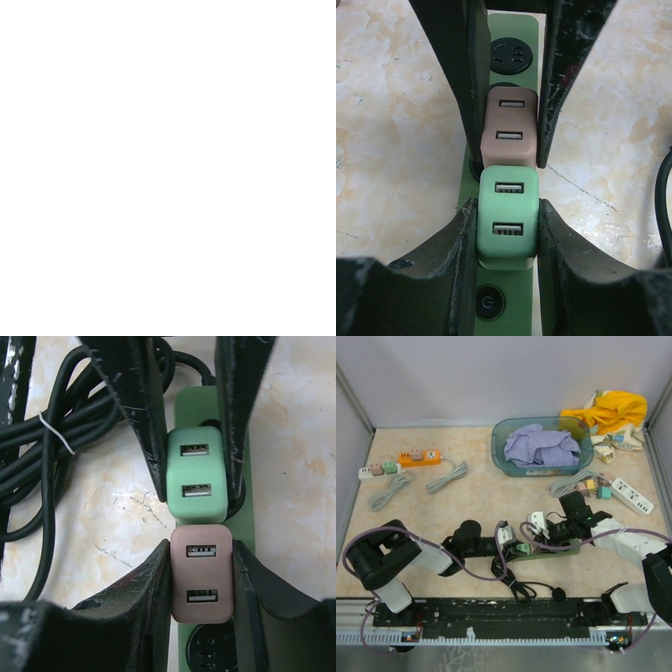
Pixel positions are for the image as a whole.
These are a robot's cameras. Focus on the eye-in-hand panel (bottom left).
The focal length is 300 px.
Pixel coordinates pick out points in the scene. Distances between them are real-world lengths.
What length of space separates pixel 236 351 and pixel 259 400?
0.12m

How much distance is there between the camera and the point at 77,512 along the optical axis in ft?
0.71

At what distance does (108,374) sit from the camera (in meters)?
0.10

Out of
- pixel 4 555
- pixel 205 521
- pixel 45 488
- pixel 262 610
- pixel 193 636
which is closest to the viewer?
pixel 262 610

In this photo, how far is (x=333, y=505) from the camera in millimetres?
191

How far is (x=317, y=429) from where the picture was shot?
7.81 inches

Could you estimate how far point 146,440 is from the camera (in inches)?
4.74

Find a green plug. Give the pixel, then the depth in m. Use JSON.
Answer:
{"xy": [196, 472], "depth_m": 0.128}

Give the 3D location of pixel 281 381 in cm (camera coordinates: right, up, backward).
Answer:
(8.1, 8.8, -20.6)

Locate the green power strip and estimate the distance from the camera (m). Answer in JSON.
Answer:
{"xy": [193, 407], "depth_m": 0.184}

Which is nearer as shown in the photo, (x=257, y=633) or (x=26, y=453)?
(x=257, y=633)

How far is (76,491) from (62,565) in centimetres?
5.1

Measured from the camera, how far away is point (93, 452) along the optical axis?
0.22 m

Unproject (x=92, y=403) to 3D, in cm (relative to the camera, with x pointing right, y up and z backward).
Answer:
(-4.6, 6.3, -19.8)

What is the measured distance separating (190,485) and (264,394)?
0.396 ft

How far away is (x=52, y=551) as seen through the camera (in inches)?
7.95

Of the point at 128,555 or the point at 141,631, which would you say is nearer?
the point at 141,631

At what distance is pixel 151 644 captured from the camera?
0.08 m

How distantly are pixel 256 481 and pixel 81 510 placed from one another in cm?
12.1
